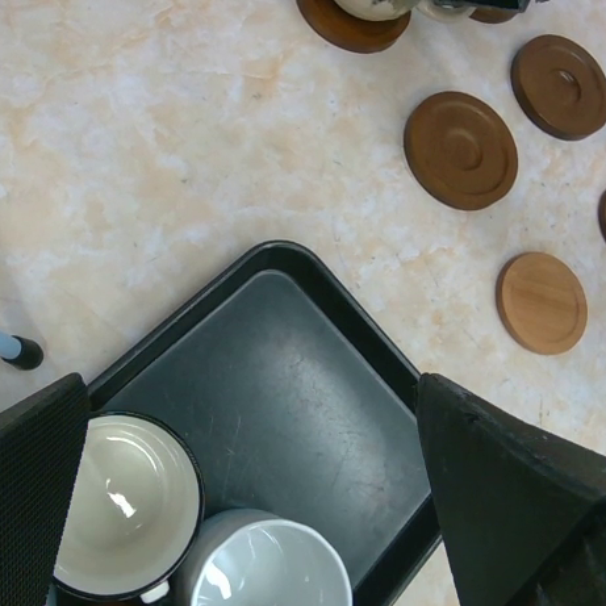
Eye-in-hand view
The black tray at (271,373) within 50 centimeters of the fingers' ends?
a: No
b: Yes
b

